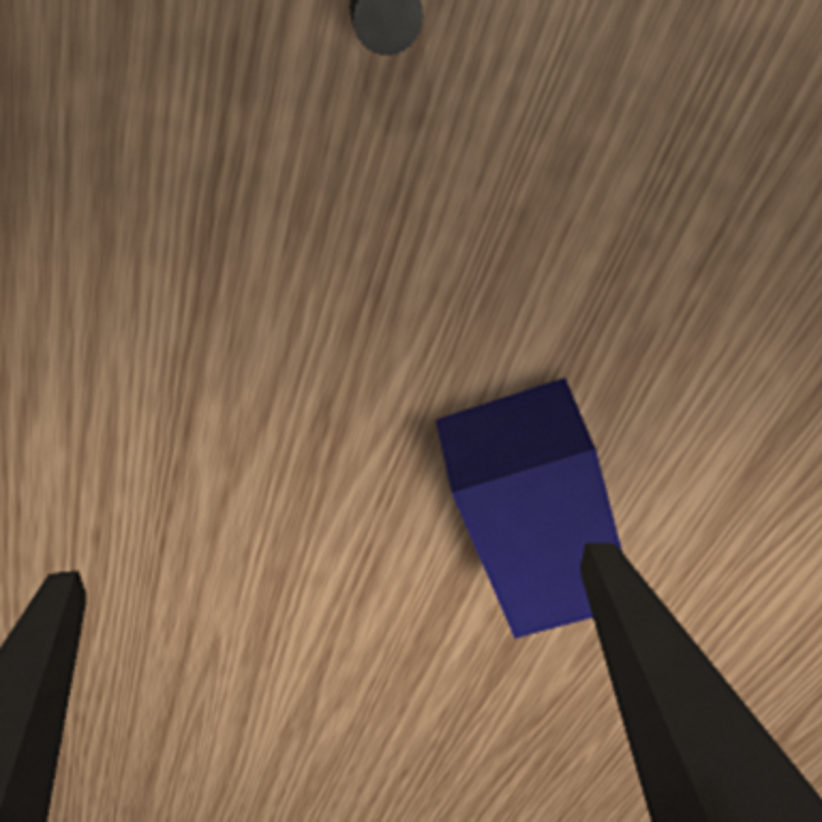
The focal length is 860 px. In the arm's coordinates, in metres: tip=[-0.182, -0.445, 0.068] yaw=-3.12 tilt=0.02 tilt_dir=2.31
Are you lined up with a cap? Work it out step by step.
Cap: pixel (386, 24)
Spot straight below the gripper: (308, 197)
Error right in the image ≈ 0.020 m
Error up in the image ≈ 0.048 m
Image right, in the arm's axes = (cos(yaw), sin(yaw)) = (cos(-3.12), sin(-3.12)) = (-1.000, -0.022)
Image up, in the arm's axes = (-sin(yaw), cos(yaw)) = (0.022, -1.000)
Move = error right × image right + error up × image up = 0.020 × (-1.000, -0.022) + 0.048 × (0.022, -1.000) = (-0.019, -0.048) m
Goal = tip + move = (-0.182, -0.445) + (-0.019, -0.048) = (-0.201, -0.493) m
Length of the move = √((-0.019)² + (-0.048)²) = 0.052 m
Lined up (within 0.02 m)? 0.052 ≥ 0.02, so no
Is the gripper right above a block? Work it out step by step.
Block: pixel (529, 501)
Spot straight below the gripper: (308, 197)
Error right in the image ≈ 0.064 m
Error up in the image ≈ -0.090 m
Image right, in the arm's axes = (cos(yaw), sin(yaw)) = (cos(-3.12), sin(-3.12)) = (-1.000, -0.022)
Image up, in the arm's axes = (-sin(yaw), cos(yaw)) = (0.022, -1.000)
Move = error right × image right + error up × image up = 0.064 × (-1.000, -0.022) + (-0.090) × (0.022, -1.000) = (-0.066, 0.089) m
Goal = tip + move = (-0.182, -0.445) + (-0.066, 0.089) = (-0.248, -0.356) m
Length of the move = √((-0.066)² + 0.089²) = 0.111 m
Lined up (within 0.02 m)? 0.111 ≥ 0.02, so no
